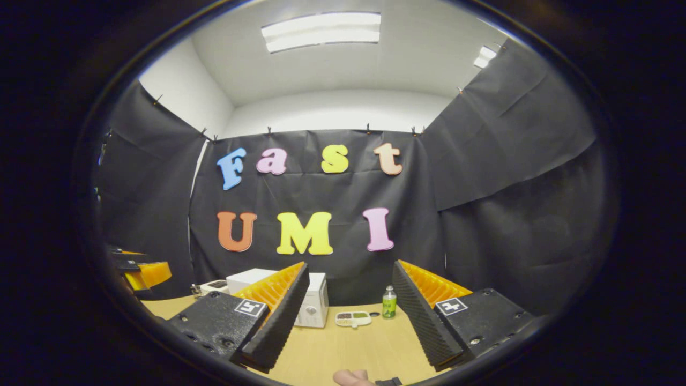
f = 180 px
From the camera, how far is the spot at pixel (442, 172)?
about 0.991 m

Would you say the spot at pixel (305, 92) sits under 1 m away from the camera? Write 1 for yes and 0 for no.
0

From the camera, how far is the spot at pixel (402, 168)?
about 1.153 m

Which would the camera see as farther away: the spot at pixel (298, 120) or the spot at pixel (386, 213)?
the spot at pixel (298, 120)

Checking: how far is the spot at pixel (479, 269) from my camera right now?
about 0.601 m

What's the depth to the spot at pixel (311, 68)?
about 1.728 m

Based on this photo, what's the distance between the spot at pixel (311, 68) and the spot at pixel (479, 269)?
about 2.952 m

